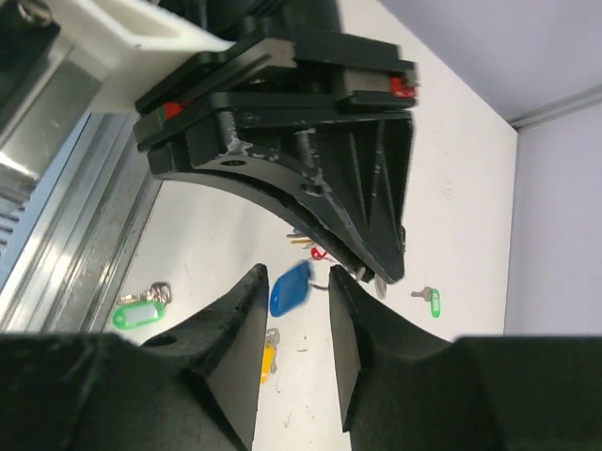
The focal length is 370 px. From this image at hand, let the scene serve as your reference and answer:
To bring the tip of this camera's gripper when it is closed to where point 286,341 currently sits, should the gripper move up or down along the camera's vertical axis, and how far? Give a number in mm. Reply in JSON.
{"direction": "down", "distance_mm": 126}

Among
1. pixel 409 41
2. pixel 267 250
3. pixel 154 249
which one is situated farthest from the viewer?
pixel 409 41

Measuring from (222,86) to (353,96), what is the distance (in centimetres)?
4.9

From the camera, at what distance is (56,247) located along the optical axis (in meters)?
0.34

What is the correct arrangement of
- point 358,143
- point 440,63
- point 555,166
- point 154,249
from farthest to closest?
point 555,166
point 440,63
point 154,249
point 358,143

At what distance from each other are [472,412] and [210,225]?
412 millimetres

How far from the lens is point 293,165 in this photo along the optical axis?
4.67 inches

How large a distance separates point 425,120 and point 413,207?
7.02 inches

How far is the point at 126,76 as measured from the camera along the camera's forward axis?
0.10 metres

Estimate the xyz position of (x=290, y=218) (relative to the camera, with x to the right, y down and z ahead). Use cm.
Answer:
(-0.5, -0.4, 16.3)

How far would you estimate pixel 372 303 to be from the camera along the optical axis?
0.10 metres

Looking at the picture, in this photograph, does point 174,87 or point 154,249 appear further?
point 154,249

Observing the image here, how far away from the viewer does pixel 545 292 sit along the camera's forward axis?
722 millimetres

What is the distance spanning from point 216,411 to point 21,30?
0.09 m

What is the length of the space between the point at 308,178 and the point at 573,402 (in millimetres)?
101

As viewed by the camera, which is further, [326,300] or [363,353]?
[326,300]

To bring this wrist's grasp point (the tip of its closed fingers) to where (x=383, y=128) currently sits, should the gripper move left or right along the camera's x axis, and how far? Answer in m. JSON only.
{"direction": "right", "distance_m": 0.037}

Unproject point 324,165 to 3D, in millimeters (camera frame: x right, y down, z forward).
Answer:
(8, -24, 142)

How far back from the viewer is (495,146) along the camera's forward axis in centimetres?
81.5

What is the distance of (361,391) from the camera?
76 millimetres

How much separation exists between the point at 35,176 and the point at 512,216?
903 millimetres

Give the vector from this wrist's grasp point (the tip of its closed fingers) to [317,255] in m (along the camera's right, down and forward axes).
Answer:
(0.022, 0.020, 0.355)

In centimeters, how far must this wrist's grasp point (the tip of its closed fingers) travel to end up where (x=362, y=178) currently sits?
4.8

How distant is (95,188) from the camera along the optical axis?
1.211 ft

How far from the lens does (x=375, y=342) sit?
0.237ft

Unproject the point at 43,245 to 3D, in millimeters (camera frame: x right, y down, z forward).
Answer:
(-242, 17, 339)
